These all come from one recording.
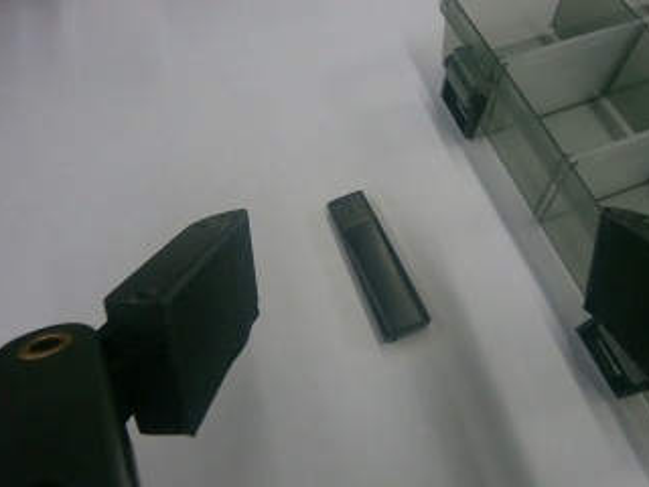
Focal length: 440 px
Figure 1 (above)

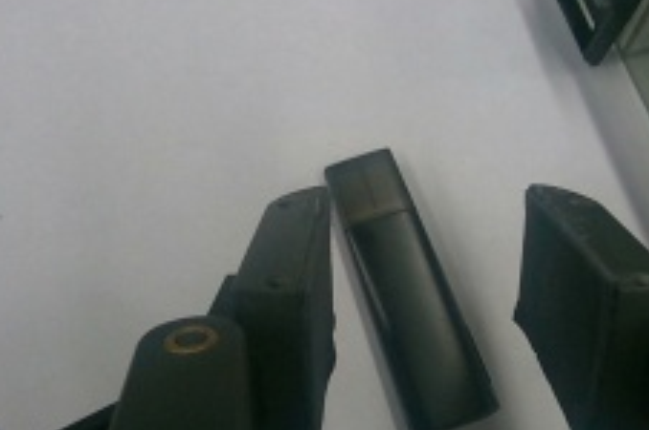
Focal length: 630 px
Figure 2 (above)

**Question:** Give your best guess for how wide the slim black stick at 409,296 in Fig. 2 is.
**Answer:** The breadth of the slim black stick at 409,296 in Fig. 2 is about 1.6 cm.

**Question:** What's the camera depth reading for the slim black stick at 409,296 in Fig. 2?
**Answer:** The distance from the camera to the slim black stick at 409,296 in Fig. 2 is 12.6 cm.

